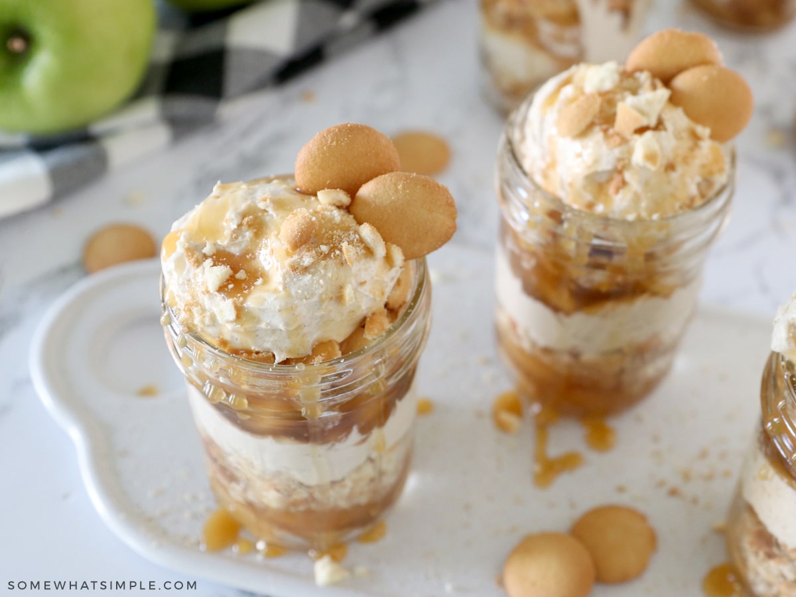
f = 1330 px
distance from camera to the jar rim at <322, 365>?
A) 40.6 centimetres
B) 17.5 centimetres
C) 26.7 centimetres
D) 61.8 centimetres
A)

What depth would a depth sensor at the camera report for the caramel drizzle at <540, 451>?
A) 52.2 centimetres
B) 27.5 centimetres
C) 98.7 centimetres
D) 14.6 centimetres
A)

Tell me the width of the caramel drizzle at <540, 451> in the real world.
1.7 centimetres

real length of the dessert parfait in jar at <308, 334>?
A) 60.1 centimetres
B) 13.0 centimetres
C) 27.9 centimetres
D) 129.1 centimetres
B)

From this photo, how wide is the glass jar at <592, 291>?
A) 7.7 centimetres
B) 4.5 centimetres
A)

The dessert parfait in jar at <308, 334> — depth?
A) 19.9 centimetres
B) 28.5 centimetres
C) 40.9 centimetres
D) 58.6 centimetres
C)

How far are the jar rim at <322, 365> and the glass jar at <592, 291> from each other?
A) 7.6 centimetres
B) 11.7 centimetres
B)

